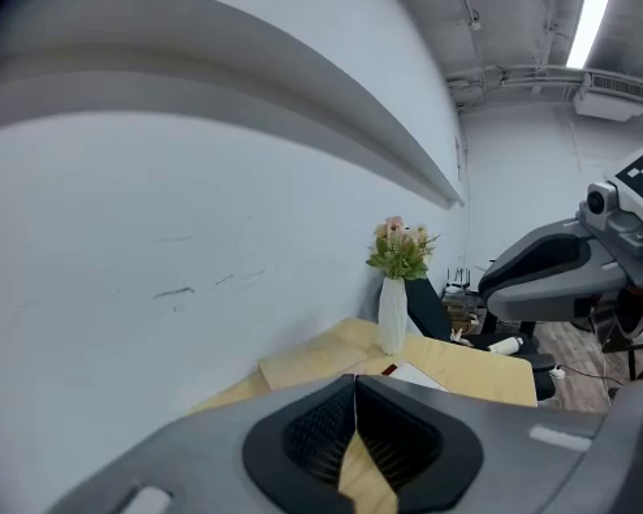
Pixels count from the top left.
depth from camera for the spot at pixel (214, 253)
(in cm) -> Around 39.9cm.
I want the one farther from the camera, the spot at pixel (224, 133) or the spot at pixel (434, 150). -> The spot at pixel (434, 150).
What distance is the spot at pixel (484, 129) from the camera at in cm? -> Around 218.8cm.
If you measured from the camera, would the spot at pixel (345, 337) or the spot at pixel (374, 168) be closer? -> The spot at pixel (345, 337).
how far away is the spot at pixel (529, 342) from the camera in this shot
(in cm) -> Around 61.9cm.
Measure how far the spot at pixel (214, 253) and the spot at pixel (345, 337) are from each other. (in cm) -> Around 44.1cm.
